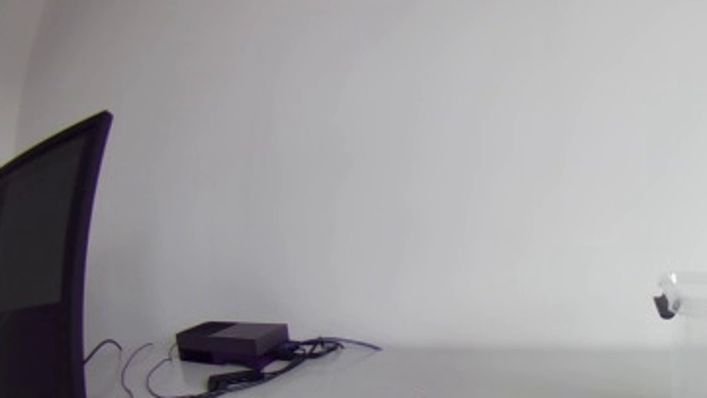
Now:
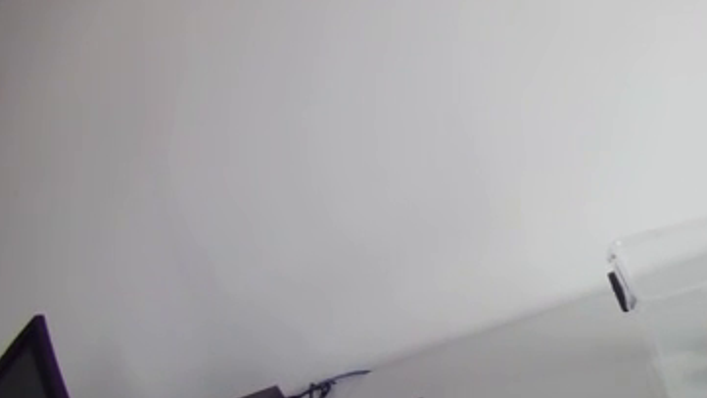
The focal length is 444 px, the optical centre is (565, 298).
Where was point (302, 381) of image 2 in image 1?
[312, 330]
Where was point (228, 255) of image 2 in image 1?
[293, 183]
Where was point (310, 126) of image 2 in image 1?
[416, 95]
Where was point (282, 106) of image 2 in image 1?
[398, 69]
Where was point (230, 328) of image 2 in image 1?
[265, 253]
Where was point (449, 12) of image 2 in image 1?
[574, 39]
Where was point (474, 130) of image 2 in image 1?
[564, 151]
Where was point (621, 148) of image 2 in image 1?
[696, 213]
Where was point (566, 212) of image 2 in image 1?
[626, 259]
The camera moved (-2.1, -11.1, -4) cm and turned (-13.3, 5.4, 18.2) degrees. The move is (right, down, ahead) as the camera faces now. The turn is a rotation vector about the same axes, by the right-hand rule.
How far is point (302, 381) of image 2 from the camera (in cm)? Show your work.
In image 1: (312, 330)
Lens distortion: too large to triangulate
Estimated depth ≈ 79.8 cm
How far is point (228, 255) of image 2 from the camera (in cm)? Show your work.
In image 1: (293, 183)
Lens distortion: too large to triangulate
Estimated depth ≈ 66.9 cm
